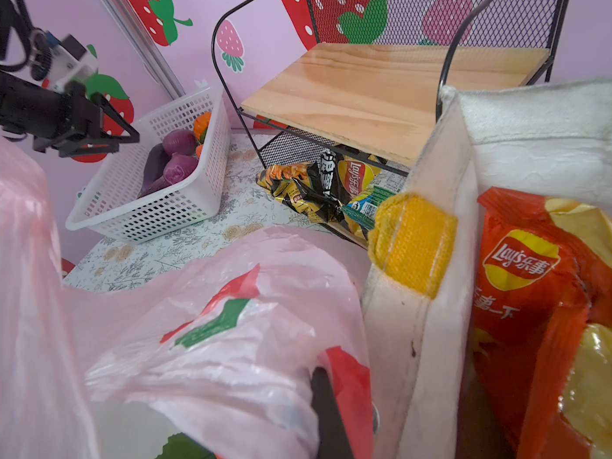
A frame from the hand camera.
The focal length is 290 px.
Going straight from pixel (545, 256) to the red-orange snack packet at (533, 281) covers 1.5 centimetres.
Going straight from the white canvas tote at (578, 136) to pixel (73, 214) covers 63.7 centimetres.
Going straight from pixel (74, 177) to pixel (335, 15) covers 60.8 centimetres.
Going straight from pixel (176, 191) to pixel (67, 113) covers 15.1 centimetres.
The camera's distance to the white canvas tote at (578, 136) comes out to 13.2 centimetres.
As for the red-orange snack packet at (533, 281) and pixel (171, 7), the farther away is pixel (171, 7).
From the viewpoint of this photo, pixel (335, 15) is 43.5 centimetres away.
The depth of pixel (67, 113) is 36.7 centimetres.
